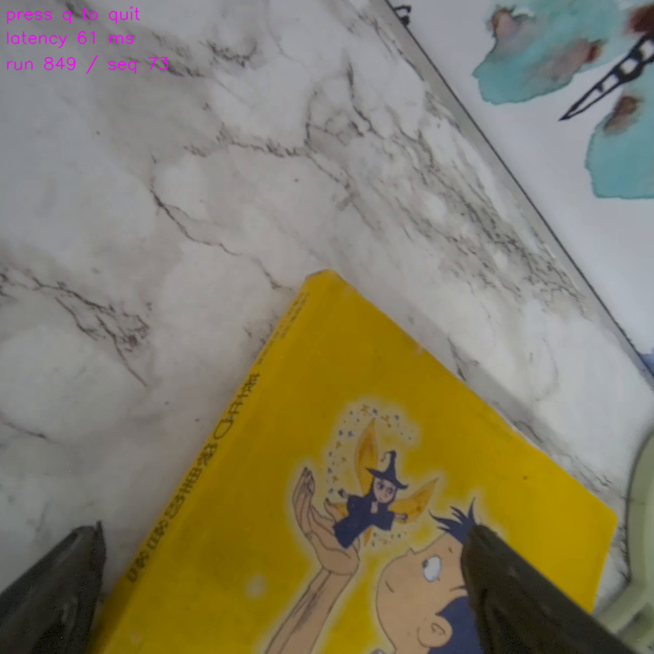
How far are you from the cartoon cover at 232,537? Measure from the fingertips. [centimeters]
1.9
